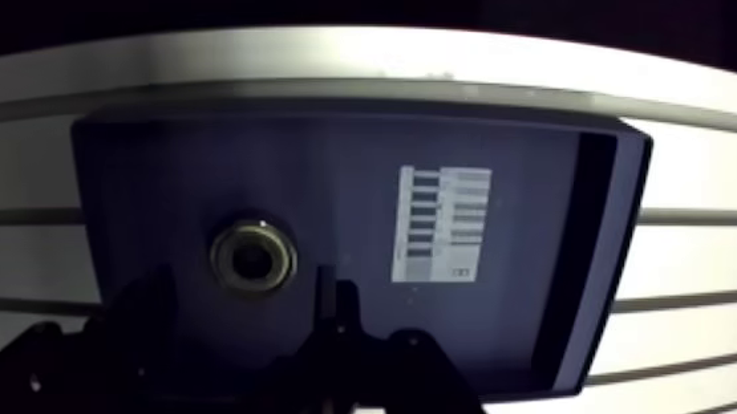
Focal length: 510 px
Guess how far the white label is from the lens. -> 0.193 metres
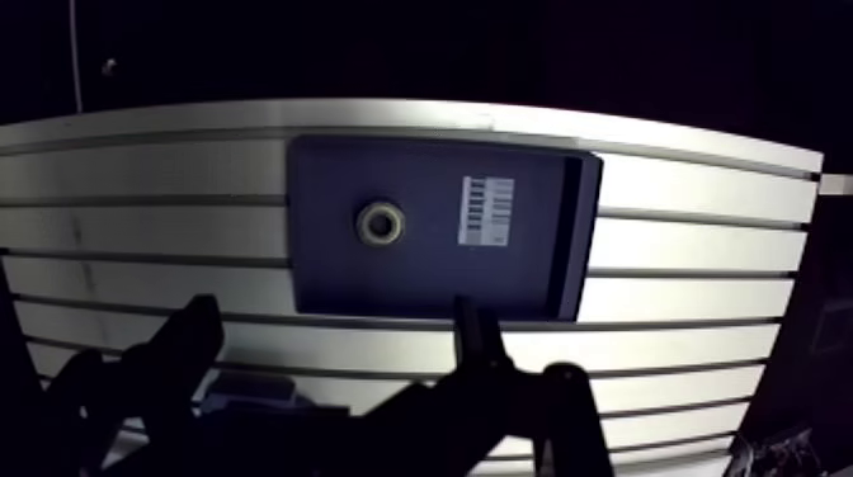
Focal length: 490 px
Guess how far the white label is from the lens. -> 0.339 metres
